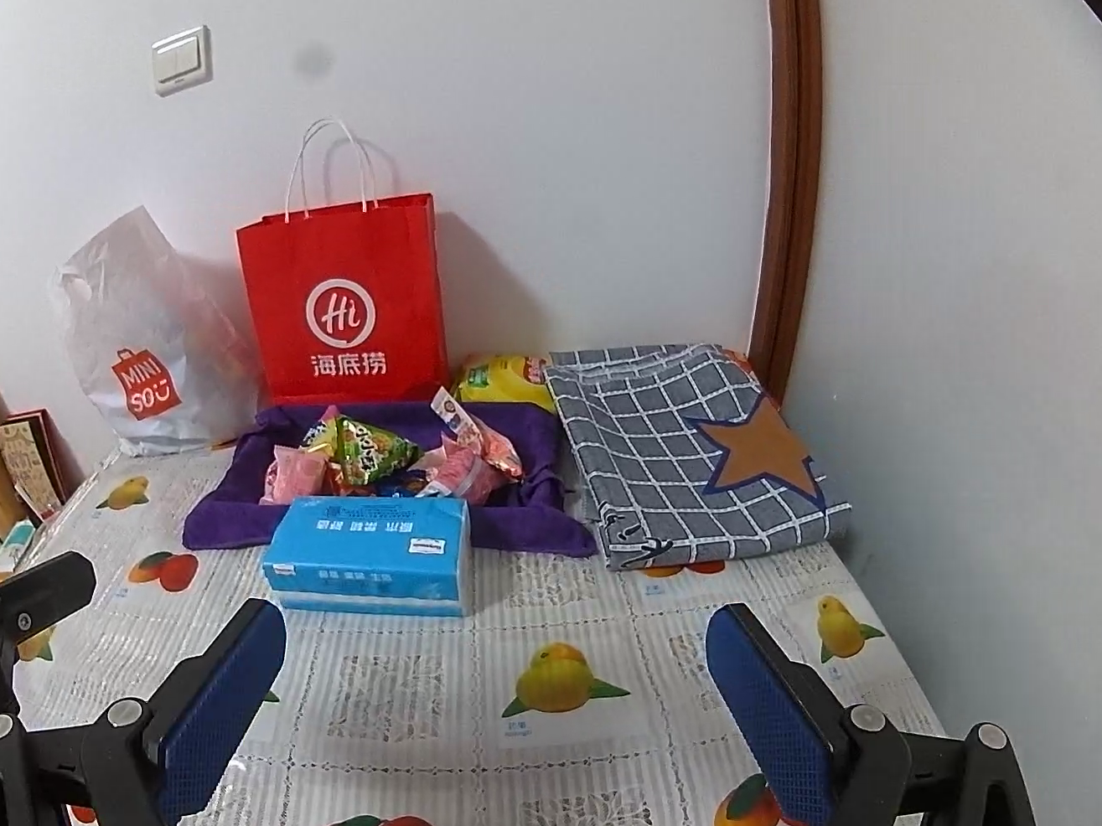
**Question:** Sweeping your gaze from the left side of the picture, which of the blue pack or the grey checked cloth pouch would you notice later?
Options: the grey checked cloth pouch | the blue pack
**Answer:** the grey checked cloth pouch

**Question:** After releasing the grey checked cloth pouch, which way in the camera image should the wrist move to get to the blue pack, right or left?
Options: left | right
**Answer:** left

